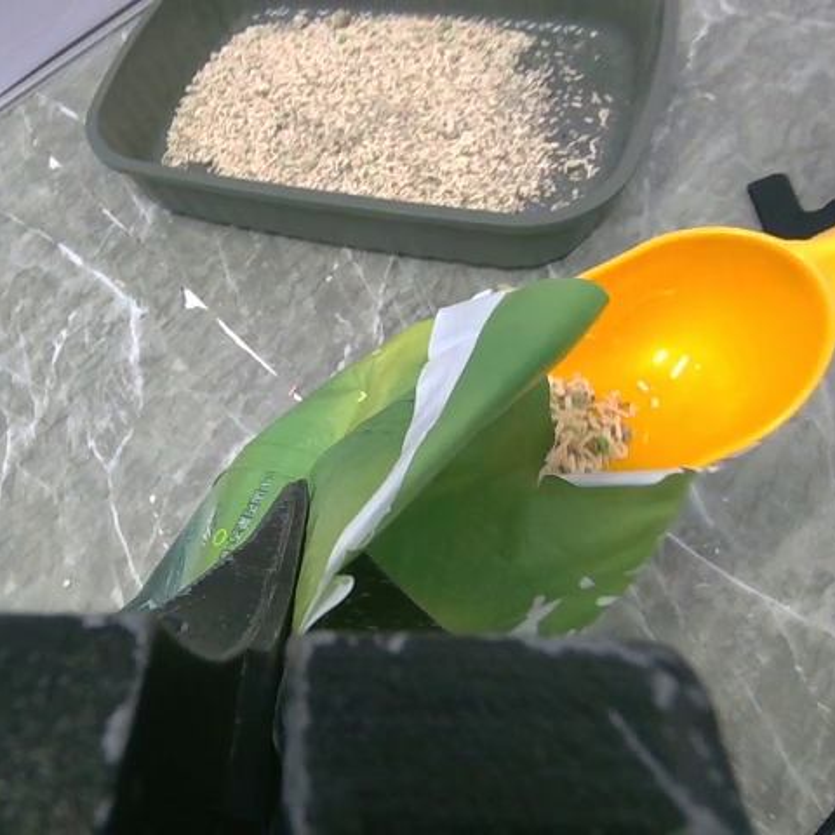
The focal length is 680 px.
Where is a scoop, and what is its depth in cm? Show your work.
Location: (721, 326)
Edge pixels: (718, 228), (751, 443)
Span in pixels = √((751 - 718)² + (443 - 228)²) = 218 px
Real span ≈ 5.4 cm
Depth = focal length · real span / span in pixels = 680 · 5.4 / 218 = 16.8 cm
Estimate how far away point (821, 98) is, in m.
0.431
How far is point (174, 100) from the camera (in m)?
0.517
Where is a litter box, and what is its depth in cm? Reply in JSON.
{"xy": [620, 42], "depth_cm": 46.8}
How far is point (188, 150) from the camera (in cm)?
50.2
